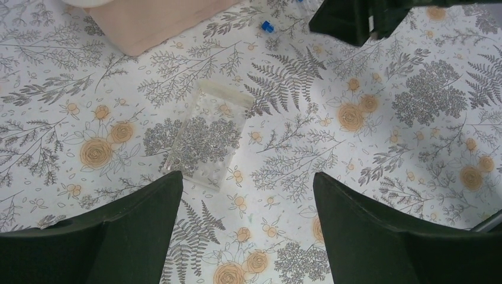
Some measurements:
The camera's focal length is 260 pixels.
I need the distance between the fingertips and the blue cap at pixel x=267, y=26.
I'd put it at 0.320 metres.
How far back from the lens is the floral table cover at pixel x=377, y=113?
I'd estimate 0.403 metres.
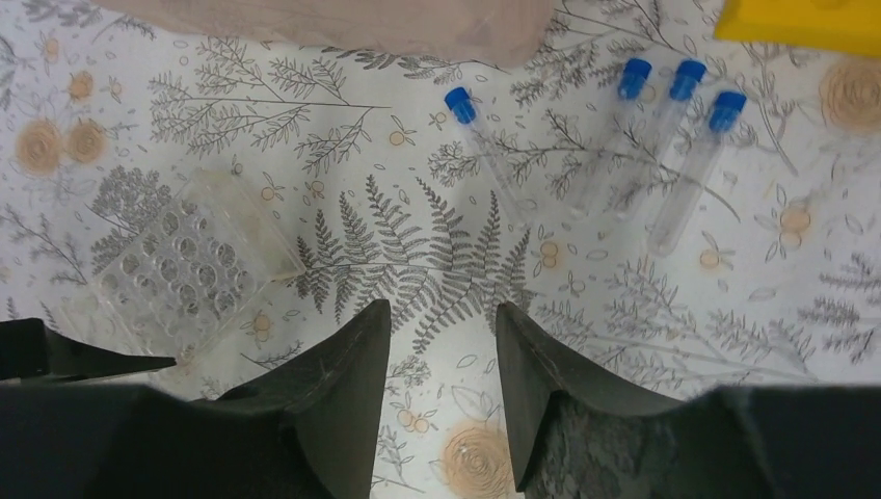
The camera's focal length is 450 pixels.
I need the distance between the fingertips and the floral table cover at pixel x=138, y=103.
I'd put it at 0.278 metres.
How far back from the lens is the blue cap at pixel x=457, y=99?
I'd estimate 0.239 metres.
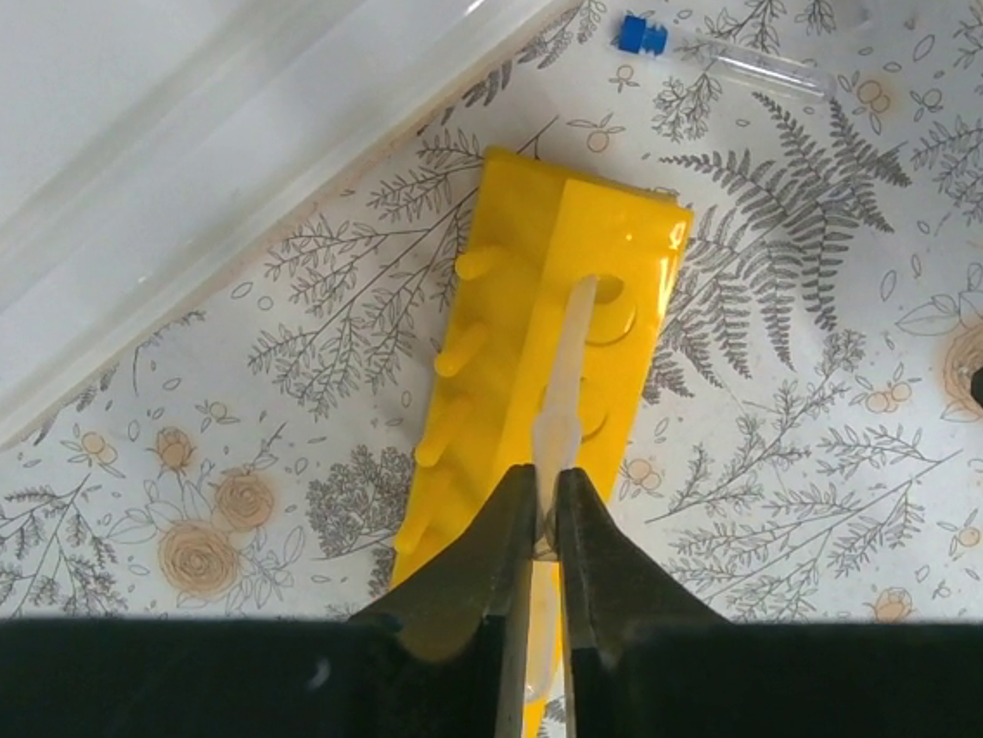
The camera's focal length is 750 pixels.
I need the distance between the fingertips and the blue cap at pixel x=639, y=37.
I'd put it at 0.198 metres.
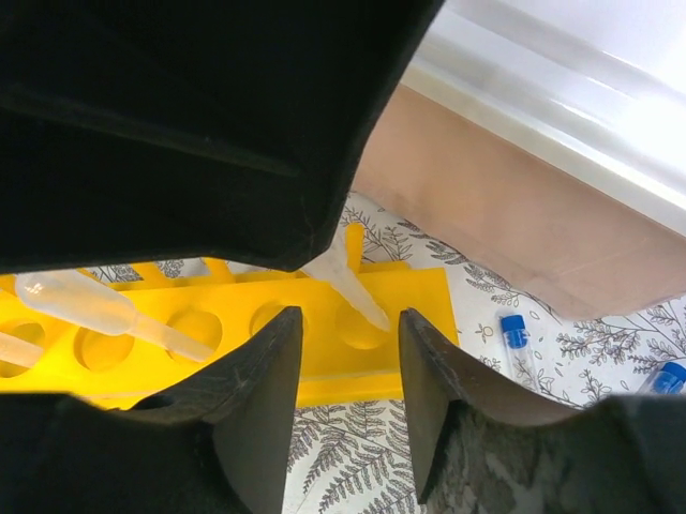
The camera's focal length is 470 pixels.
I need the distance between the fingertips and the blue cap at pixel x=509, y=321.
I'd put it at 0.146 metres.
